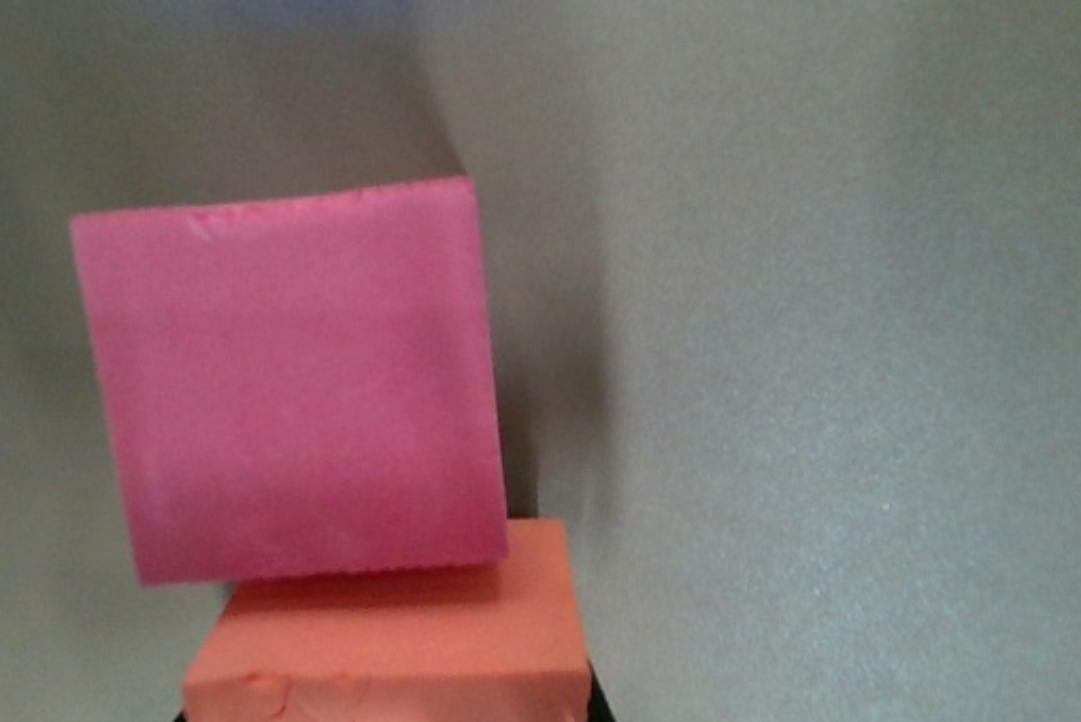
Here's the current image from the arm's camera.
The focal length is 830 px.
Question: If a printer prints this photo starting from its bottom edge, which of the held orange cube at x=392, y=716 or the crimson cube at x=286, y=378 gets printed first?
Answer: the held orange cube

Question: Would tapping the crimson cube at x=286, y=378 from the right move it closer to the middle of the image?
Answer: no

